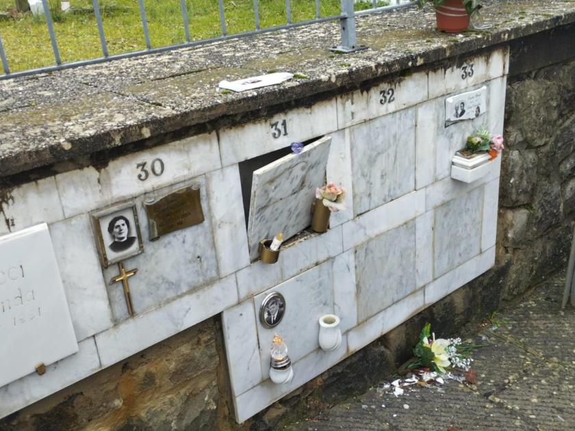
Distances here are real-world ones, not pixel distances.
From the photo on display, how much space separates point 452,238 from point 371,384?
915 mm

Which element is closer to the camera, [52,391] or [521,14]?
[52,391]

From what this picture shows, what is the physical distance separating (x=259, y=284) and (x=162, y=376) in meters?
0.54

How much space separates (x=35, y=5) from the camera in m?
5.39

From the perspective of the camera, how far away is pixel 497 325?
3.96 metres

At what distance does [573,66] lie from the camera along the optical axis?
12.7 ft

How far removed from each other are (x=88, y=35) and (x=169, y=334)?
10.7 feet

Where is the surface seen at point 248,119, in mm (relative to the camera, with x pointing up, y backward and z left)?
(364, -2449, 146)

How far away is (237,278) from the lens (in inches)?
104

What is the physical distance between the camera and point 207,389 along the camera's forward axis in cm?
275

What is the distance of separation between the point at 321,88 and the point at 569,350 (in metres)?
2.28

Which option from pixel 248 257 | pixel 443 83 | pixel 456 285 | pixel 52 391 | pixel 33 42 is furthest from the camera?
pixel 33 42

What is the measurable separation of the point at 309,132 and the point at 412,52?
2.16ft

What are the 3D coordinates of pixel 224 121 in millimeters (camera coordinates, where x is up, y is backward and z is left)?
(346, -2382, 229)

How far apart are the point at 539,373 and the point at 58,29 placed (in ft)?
14.0

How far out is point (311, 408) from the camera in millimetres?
3197

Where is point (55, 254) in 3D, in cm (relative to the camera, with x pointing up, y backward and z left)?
(-13, -212, 75)

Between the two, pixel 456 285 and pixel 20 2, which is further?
pixel 20 2

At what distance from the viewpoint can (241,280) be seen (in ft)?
8.72

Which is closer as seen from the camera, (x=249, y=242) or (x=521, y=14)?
(x=249, y=242)

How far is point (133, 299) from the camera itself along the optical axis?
2356mm

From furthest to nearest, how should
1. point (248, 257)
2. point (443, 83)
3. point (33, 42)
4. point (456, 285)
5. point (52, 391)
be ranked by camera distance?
1. point (33, 42)
2. point (456, 285)
3. point (443, 83)
4. point (248, 257)
5. point (52, 391)

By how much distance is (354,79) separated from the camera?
8.73ft
